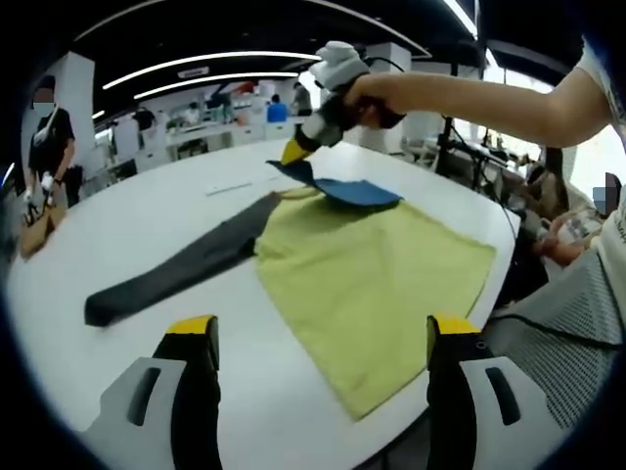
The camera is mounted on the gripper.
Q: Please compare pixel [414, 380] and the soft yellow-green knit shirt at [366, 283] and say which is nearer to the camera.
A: pixel [414, 380]
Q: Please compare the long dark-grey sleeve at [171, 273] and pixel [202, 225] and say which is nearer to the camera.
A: the long dark-grey sleeve at [171, 273]
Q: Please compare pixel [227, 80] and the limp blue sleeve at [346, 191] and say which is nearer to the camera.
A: the limp blue sleeve at [346, 191]
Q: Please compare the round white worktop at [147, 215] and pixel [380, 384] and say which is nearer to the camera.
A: pixel [380, 384]
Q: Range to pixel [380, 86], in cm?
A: 19.9 centimeters
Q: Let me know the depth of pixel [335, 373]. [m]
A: 0.158 meters
